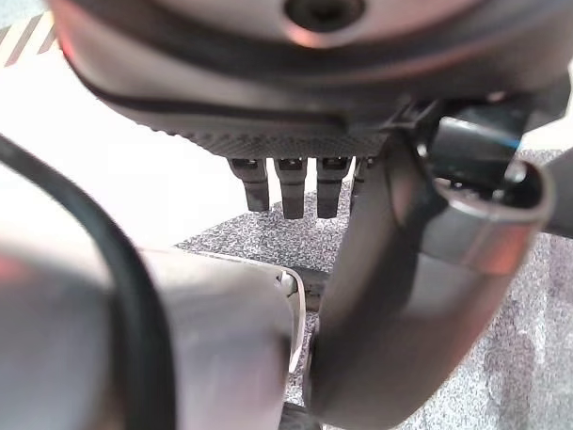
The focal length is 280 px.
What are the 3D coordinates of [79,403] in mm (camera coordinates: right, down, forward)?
(-56, 51, 78)

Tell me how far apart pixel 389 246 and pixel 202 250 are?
48.5 cm

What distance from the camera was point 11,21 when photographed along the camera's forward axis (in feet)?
1.95

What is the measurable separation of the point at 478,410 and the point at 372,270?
0.60 meters

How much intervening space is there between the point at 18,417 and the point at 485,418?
64.2cm

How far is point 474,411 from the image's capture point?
17.93 inches

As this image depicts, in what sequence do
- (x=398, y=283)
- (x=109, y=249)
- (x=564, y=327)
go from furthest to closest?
1. (x=564, y=327)
2. (x=109, y=249)
3. (x=398, y=283)

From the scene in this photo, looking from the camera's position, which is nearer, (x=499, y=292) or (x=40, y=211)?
(x=499, y=292)

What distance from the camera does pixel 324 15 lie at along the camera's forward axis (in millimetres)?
46

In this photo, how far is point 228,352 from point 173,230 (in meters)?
0.43

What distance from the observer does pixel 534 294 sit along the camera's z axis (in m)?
0.49

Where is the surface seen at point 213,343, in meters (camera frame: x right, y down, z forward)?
(-0.031, 0.055, 0.120)

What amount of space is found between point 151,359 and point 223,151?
0.229 feet

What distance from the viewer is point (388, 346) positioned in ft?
0.23

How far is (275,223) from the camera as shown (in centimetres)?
51.6

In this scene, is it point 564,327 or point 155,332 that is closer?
point 155,332

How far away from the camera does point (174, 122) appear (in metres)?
0.07

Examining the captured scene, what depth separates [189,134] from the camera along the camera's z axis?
0.243ft

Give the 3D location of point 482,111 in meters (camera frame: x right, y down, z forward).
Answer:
(0.036, -0.019, 0.052)

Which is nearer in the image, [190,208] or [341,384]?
[341,384]

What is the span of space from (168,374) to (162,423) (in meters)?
0.01

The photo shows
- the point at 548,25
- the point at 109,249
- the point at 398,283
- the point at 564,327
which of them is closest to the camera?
the point at 548,25

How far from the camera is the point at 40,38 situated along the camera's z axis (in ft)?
1.93
